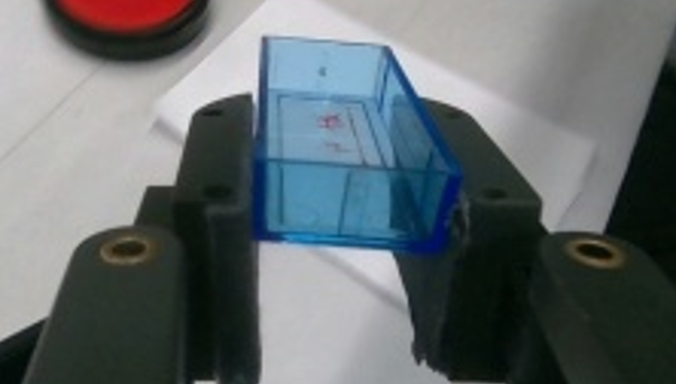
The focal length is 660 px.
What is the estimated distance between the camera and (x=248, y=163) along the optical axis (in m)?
0.093

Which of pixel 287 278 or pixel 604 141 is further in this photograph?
pixel 604 141

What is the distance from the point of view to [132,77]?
25.6 centimetres

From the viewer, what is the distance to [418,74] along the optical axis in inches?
11.22

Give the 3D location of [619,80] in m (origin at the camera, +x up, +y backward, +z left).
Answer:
(0.049, -0.308, -0.125)

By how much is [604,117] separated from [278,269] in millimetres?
161

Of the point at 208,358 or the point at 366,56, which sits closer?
the point at 208,358

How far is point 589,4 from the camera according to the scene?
13.11 inches

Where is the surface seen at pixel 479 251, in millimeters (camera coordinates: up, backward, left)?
(-8, -89, -18)

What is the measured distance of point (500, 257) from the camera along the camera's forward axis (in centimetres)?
9.0

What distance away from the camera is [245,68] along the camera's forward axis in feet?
0.877

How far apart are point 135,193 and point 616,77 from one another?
0.217 meters

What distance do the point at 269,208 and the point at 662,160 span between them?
280mm

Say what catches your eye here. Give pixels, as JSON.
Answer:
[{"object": "empty clear blue cap", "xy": [342, 150]}]

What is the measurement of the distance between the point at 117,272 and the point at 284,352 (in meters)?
0.144

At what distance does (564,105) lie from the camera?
293 mm

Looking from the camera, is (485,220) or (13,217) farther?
(13,217)

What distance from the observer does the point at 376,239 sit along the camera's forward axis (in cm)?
9.4
